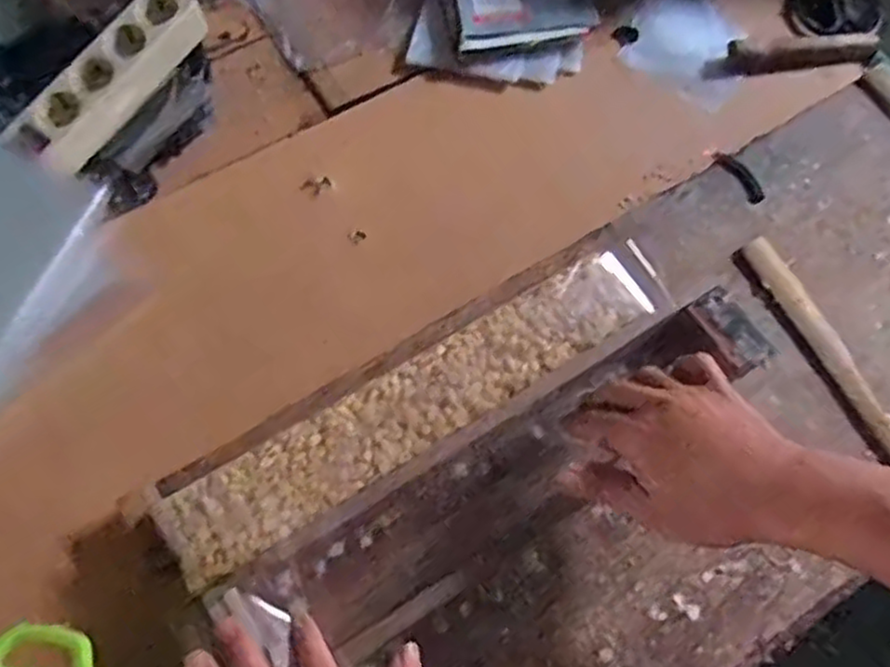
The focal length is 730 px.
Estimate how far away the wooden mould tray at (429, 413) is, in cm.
53.1
